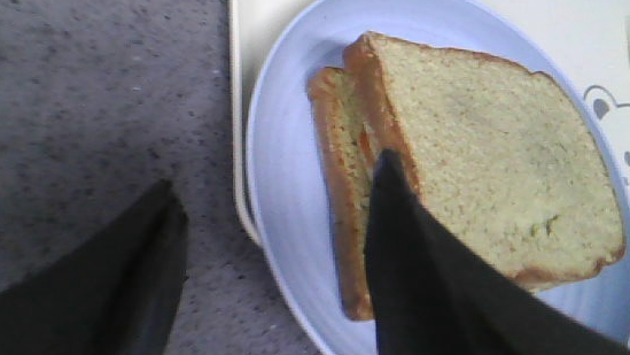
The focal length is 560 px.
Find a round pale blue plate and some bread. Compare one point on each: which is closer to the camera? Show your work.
Round pale blue plate: at (412, 10), depth ~ 32.3 cm
Bread: at (502, 157), depth ~ 25.0 cm
Comparison: 25.0 < 32.3
Answer: bread
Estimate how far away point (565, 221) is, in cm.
25.5
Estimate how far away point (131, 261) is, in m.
0.086
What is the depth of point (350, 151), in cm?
25.9
